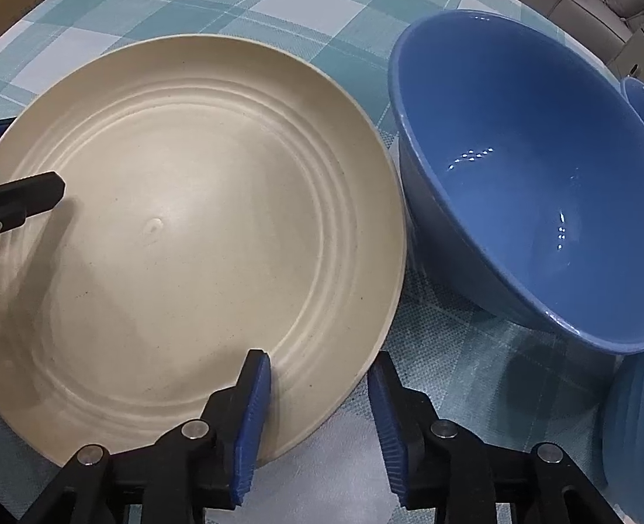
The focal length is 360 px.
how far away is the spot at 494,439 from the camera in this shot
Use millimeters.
About 150 mm.
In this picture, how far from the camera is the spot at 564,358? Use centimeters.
It's roughly 17.2 cm from the lens.
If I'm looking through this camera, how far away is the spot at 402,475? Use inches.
It's about 2.6 in away.
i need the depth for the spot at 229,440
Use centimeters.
The depth is 7.1 cm.
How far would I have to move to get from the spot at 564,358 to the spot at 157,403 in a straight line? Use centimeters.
My estimate is 21.3 cm.
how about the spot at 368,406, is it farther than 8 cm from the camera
yes
